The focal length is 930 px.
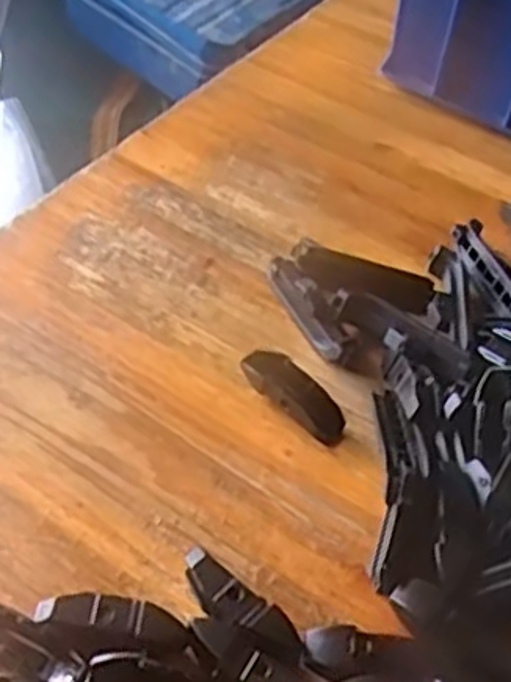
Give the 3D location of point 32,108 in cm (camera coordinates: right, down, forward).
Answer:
(-35.0, -36.3, 143.1)

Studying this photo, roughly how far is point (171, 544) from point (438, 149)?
0.998ft

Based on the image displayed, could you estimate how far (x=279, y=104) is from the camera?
571 millimetres

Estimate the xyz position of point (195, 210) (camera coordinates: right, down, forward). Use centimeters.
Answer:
(-3.3, -7.0, 49.7)

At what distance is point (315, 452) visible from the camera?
39.5cm

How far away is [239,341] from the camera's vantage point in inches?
17.09

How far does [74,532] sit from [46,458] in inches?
1.50

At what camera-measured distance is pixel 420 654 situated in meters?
0.328

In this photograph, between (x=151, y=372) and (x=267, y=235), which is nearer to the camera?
(x=151, y=372)

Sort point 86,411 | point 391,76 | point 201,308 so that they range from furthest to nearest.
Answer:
point 391,76 > point 201,308 > point 86,411

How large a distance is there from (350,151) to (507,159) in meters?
0.094

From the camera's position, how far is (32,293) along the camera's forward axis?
444 mm

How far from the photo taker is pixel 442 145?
55.1cm

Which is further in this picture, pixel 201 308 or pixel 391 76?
pixel 391 76

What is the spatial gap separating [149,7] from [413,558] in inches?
40.80

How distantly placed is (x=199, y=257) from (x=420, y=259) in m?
0.116

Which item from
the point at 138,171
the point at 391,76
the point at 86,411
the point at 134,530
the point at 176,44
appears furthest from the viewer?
the point at 176,44

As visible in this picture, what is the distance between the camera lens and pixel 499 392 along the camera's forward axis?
38.5 cm

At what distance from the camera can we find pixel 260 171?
524 millimetres

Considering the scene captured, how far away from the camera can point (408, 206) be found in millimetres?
512

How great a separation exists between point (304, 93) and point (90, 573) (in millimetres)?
346

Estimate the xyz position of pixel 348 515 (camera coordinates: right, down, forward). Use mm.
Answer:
(38, 70, 376)

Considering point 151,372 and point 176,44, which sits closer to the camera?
point 151,372
